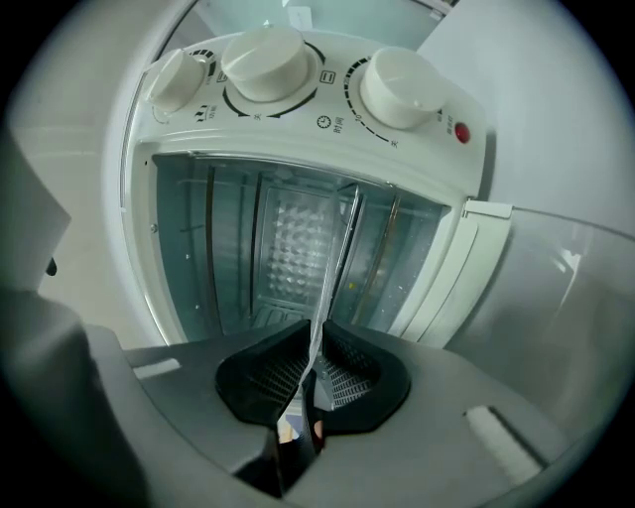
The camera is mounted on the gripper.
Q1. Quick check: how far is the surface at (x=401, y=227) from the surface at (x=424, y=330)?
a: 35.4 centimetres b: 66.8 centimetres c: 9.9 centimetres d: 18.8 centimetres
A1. c

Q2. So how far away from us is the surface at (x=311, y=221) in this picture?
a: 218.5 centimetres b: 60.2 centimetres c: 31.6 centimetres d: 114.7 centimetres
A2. c

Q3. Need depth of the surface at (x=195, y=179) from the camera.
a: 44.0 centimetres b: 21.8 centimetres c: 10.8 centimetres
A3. c

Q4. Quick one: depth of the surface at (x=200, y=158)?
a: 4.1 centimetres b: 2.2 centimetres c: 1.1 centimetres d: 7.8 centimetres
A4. d

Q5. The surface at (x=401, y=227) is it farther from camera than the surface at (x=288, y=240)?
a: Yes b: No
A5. b

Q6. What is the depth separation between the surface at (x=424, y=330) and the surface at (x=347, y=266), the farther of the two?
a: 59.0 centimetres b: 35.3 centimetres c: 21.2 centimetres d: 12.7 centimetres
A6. c

